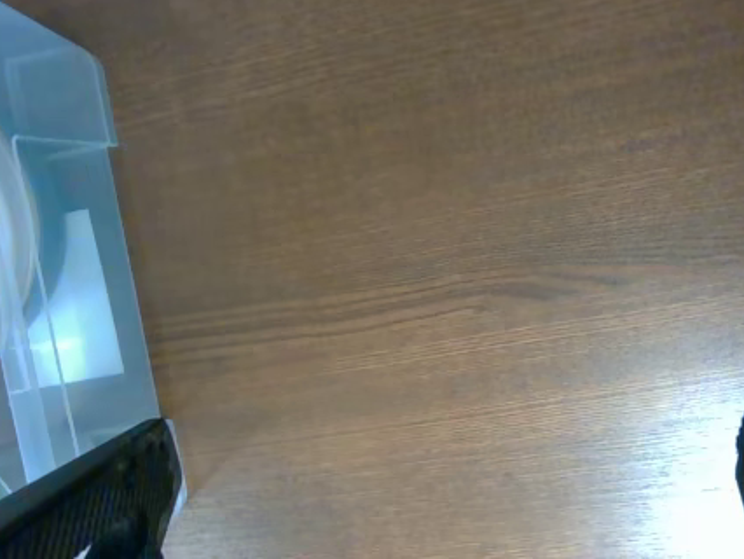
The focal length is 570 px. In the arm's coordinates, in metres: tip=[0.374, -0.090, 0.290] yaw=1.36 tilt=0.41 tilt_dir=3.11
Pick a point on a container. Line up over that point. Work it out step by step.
Container: at (48, 393)
Going straight down, the gripper lands at: (479, 281)
Error right in the image ≈ -0.223 m
Error up in the image ≈ -0.052 m
Image right, in the arm's axes = (cos(yaw), sin(yaw)) = (cos(1.36), sin(1.36)) = (0.209, 0.978)
Image up, in the arm's axes = (-sin(yaw), cos(yaw)) = (-0.978, 0.209)
Move = error right × image right + error up × image up = -0.223 × (0.209, 0.978) + (-0.052) × (-0.978, 0.209) = (0.004, -0.229) m
New position = tip + move = (0.374, -0.090) + (0.004, -0.229) = (0.378, -0.319) m
Distance to move = √(0.004² + (-0.229)²) = 0.229 m
Lined up already (within 0.02 m)? 0.229 ≥ 0.02, so no
